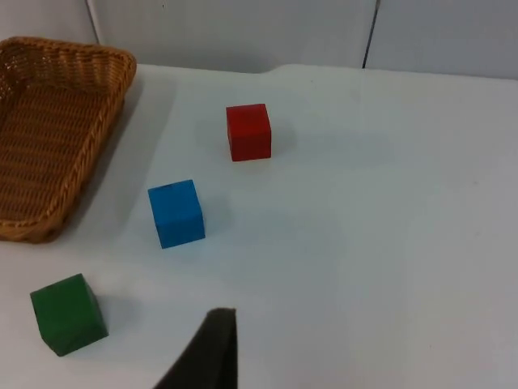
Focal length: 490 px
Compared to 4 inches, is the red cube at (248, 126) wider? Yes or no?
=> no
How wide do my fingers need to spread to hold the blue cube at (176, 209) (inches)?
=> 2.0 inches
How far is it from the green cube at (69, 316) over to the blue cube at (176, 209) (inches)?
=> 5.7 inches
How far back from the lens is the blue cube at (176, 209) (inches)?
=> 20.4 inches
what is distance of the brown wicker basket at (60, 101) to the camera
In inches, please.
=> 26.1 inches
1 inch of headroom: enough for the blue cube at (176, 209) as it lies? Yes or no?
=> no
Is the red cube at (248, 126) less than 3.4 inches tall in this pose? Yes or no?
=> yes
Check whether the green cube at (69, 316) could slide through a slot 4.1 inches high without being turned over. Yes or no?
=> yes
